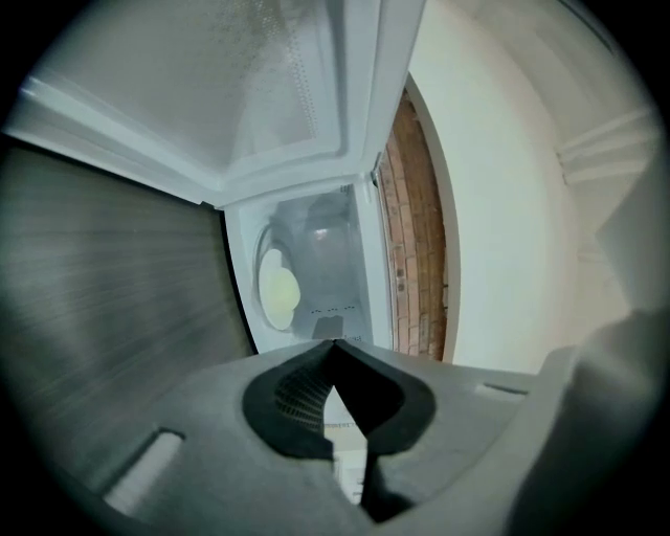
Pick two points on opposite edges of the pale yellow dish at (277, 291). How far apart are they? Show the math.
True size ≈ 16.7 cm
Edges: (268, 248), (288, 328)
Size in the image = √((288 − 268)² + (328 − 248)²) = 82 px
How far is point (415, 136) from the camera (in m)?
0.611
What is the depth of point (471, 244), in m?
0.550
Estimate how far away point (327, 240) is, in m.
0.481
